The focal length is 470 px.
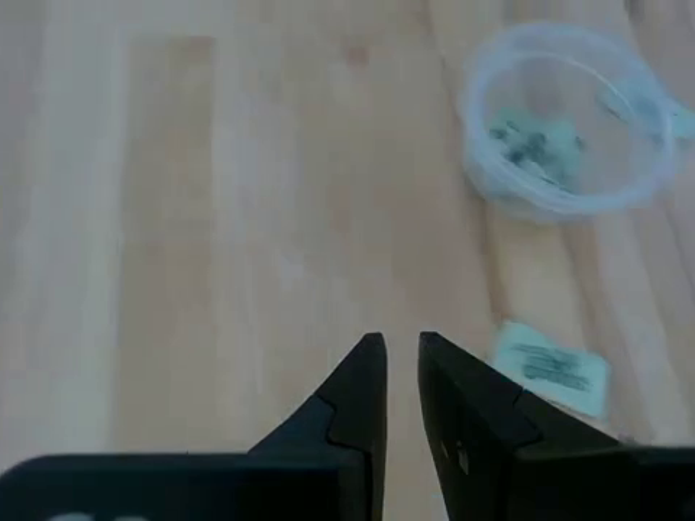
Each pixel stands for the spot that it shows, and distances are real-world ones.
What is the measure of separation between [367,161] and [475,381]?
195 mm

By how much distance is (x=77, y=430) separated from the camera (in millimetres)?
199

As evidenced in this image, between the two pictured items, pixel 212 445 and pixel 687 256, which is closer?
pixel 212 445

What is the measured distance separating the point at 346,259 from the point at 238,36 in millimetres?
154

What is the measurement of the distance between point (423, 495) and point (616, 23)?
319 millimetres

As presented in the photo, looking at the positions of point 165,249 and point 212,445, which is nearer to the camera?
point 212,445

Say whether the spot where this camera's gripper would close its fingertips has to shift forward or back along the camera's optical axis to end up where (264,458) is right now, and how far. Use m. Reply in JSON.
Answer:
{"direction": "back", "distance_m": 0.074}

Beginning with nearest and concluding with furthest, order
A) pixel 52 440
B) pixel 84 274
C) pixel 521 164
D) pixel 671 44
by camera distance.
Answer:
pixel 52 440 → pixel 84 274 → pixel 521 164 → pixel 671 44

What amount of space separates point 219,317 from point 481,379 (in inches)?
6.51

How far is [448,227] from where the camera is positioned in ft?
0.814

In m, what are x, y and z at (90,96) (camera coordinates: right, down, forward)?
(-0.141, -0.090, 0.257)

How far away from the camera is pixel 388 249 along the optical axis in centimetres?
24.1

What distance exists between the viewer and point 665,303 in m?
0.245

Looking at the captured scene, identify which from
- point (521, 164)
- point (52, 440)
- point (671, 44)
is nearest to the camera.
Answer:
point (52, 440)

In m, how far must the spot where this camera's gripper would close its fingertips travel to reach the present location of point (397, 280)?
0.128

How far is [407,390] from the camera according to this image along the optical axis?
0.218 metres

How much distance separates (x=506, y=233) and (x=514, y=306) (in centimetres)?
4.0

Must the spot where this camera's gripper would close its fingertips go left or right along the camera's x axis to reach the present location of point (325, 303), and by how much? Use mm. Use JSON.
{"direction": "left", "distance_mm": 23}

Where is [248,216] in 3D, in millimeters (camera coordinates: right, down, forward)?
(-51, -22, 241)

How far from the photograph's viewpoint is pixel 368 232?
24.3 centimetres

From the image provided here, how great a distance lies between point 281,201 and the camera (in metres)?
0.245

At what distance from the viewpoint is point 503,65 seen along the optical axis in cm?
27.5

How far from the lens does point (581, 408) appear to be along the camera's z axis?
0.712 feet

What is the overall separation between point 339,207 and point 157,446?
140 mm

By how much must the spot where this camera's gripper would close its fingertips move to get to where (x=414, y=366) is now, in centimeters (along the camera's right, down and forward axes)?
(2.0, 3.0, 11.2)

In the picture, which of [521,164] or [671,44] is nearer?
[521,164]

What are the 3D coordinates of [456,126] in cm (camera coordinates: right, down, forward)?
(6.3, -7.7, 27.1)
